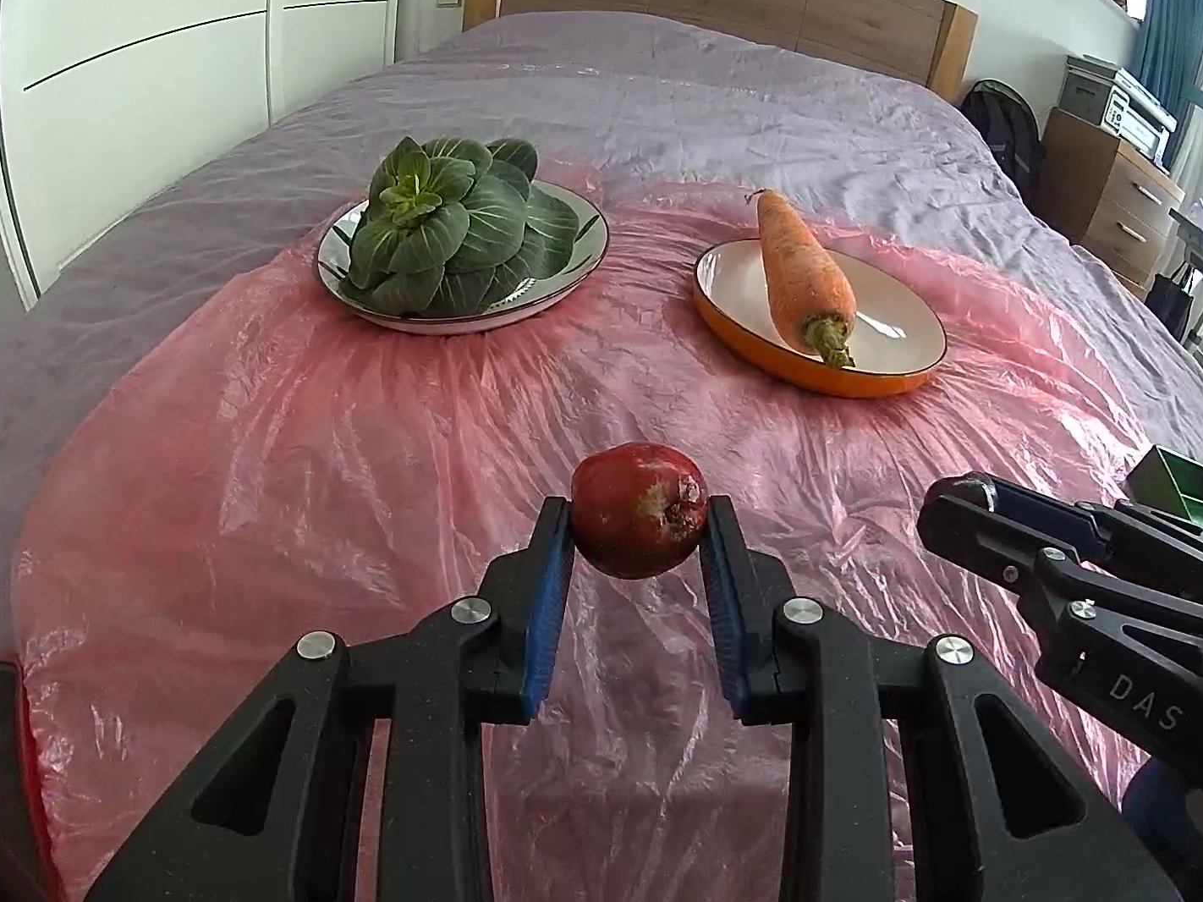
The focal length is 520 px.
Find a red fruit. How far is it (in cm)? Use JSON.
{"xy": [640, 496], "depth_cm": 10.3}
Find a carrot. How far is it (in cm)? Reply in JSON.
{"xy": [810, 294], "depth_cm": 26.4}
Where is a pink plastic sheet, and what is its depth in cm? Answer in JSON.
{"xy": [293, 470], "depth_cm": 16.4}
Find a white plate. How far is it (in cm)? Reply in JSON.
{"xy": [533, 298], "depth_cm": 26.6}
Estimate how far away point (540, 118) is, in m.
0.568
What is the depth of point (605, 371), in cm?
24.7
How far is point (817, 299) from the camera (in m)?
0.261
